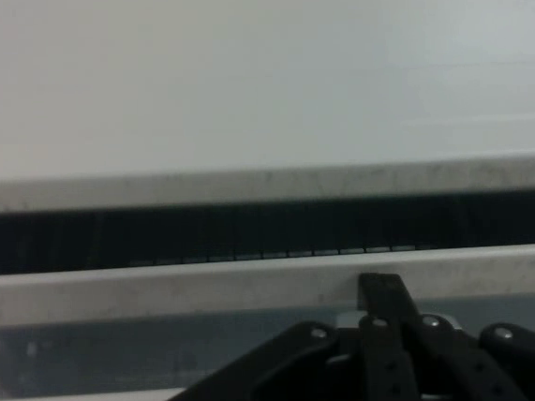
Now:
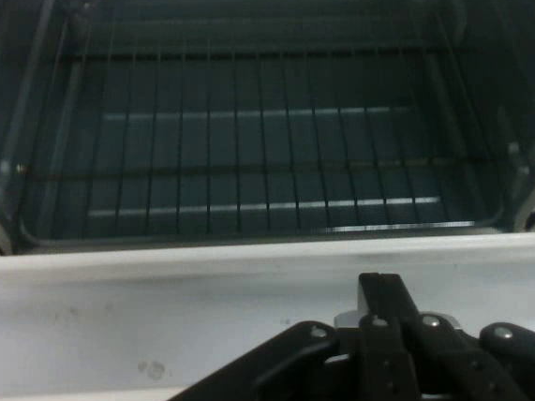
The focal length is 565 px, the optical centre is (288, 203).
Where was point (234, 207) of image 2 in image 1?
hidden
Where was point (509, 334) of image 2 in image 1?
on the gripper
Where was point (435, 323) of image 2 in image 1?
on the gripper
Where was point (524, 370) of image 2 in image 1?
on the gripper
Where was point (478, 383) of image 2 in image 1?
on the gripper
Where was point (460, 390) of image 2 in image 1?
on the gripper
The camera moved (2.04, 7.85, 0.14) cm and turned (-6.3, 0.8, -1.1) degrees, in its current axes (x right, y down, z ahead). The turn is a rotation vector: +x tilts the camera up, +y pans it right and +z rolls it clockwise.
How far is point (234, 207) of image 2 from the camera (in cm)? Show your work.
Match in image 1: hidden, so can't triangulate
Depth: about 46.8 cm
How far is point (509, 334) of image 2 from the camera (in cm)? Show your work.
Match in image 1: it moves with the camera, so can't triangulate
Depth: about 13.3 cm
